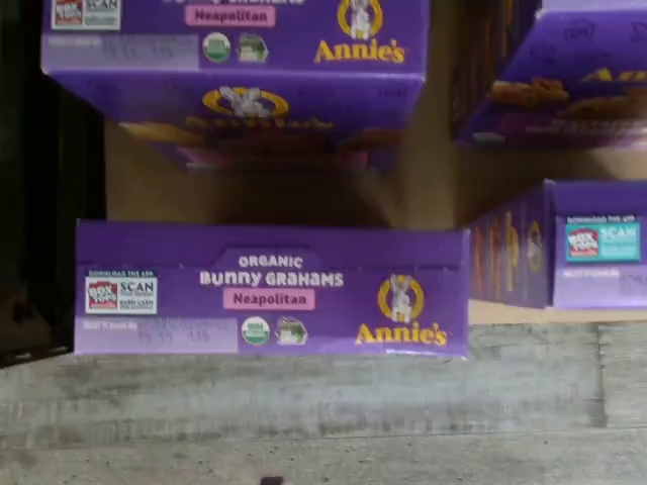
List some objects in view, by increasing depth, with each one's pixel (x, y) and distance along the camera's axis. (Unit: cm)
purple cracker box: [562, 245], 20.7 cm
purple cracker box: [143, 288], 21.1 cm
purple cracker box: [211, 84], 22.8 cm
purple cracker box: [535, 73], 27.0 cm

